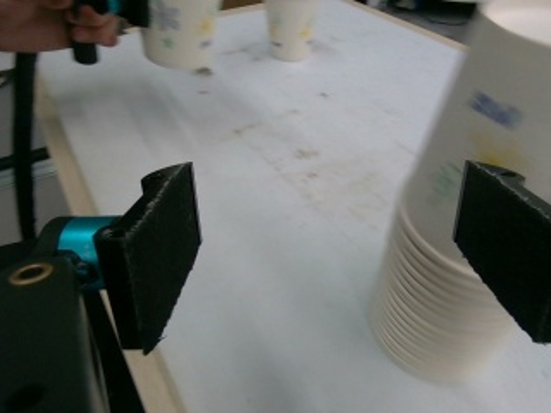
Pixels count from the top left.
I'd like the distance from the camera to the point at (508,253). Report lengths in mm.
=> It's 82 mm away.
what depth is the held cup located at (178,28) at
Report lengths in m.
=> It's roughly 0.305 m from the lens.
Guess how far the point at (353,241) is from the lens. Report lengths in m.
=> Depth: 0.266 m.
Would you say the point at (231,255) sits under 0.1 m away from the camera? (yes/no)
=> No.
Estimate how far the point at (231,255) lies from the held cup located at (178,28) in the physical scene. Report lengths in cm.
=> Around 18.9 cm.
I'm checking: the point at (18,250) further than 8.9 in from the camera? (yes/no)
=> Yes.
